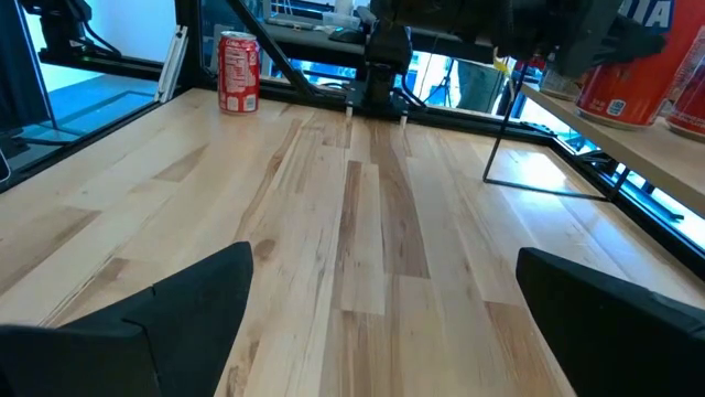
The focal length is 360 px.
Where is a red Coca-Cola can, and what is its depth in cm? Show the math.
Position in the image: (238, 47)
Edges: (239, 32), (239, 113)
Span in the image = 113 − 32 = 81 px
Physical span ≈ 12.3 cm
Depth = focal length × physical span / span in the image = 360 × 12.3 / 81 = 54.7 cm
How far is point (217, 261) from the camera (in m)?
0.089
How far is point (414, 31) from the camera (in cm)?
103.0
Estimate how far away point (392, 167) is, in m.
0.527
